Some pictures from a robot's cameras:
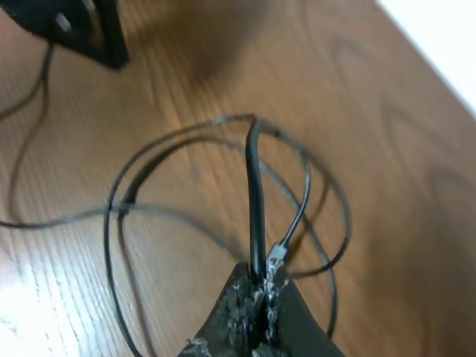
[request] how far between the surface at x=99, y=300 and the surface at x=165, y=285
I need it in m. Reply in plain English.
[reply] From the surface at x=99, y=300 to the surface at x=165, y=285 it is 0.059 meters.
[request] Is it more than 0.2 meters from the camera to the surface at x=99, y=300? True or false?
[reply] True.
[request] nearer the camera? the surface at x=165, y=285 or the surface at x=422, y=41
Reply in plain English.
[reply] Looking at the surface at x=165, y=285 and the surface at x=422, y=41, what sits nearer the lens is the surface at x=165, y=285.
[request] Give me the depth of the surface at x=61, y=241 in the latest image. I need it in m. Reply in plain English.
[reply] The z-distance from the camera to the surface at x=61, y=241 in the latest image is 0.310 meters.
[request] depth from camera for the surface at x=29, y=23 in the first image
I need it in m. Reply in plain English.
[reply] Judging by eye, the surface at x=29, y=23 in the first image is 0.203 meters from the camera.
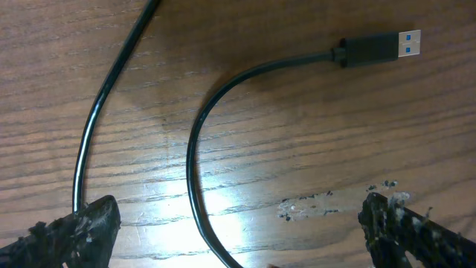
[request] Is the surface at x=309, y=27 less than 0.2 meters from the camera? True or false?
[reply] True.
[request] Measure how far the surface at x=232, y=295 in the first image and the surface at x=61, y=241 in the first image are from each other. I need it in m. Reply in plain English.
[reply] The segment joining the surface at x=232, y=295 in the first image and the surface at x=61, y=241 in the first image has a length of 0.291 meters.
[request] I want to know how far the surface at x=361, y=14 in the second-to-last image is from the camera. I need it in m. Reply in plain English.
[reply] Along the camera's viewing axis, the surface at x=361, y=14 in the second-to-last image is 0.436 meters out.
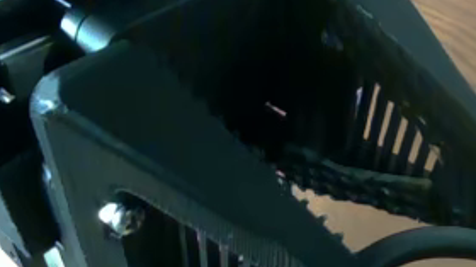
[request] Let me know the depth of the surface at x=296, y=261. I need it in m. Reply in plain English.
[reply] The distance between the lens and the surface at x=296, y=261 is 0.083 meters.
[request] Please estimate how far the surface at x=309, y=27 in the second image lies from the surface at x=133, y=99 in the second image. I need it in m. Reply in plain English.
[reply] Between the surface at x=309, y=27 in the second image and the surface at x=133, y=99 in the second image, the distance is 0.103 meters.
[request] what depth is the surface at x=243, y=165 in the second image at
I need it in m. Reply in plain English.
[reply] Measured from the camera, the surface at x=243, y=165 in the second image is 0.144 meters away.
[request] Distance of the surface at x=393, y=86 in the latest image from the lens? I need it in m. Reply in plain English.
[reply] Measured from the camera, the surface at x=393, y=86 in the latest image is 0.121 meters away.
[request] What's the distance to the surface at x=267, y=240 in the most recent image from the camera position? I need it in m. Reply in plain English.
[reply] The image puts the surface at x=267, y=240 in the most recent image at a depth of 0.084 meters.
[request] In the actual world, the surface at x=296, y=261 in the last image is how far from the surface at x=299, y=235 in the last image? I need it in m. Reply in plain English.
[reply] Measured in 3D, the distance from the surface at x=296, y=261 in the last image to the surface at x=299, y=235 in the last image is 0.004 meters.
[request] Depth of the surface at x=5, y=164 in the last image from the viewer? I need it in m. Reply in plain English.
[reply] Measured from the camera, the surface at x=5, y=164 in the last image is 0.112 meters away.
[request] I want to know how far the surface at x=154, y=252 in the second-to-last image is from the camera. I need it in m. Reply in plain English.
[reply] The distance between the lens and the surface at x=154, y=252 in the second-to-last image is 0.158 meters.
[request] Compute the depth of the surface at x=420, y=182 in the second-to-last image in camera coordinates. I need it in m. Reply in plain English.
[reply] Judging by eye, the surface at x=420, y=182 in the second-to-last image is 0.146 meters from the camera.
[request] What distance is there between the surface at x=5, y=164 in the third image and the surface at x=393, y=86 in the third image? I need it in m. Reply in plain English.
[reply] Going straight from the surface at x=5, y=164 in the third image to the surface at x=393, y=86 in the third image covers 0.082 meters.
